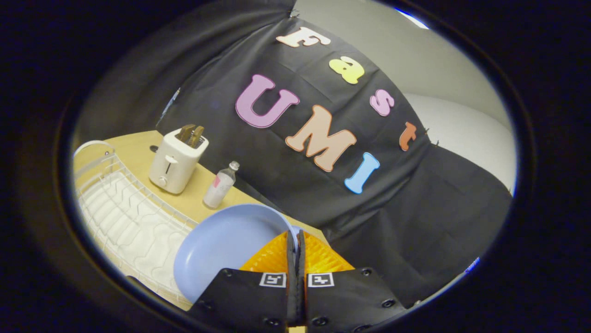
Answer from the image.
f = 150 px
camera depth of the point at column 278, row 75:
27 inches.
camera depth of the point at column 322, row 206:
37 inches.
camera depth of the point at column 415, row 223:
32 inches.
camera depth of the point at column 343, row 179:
37 inches.
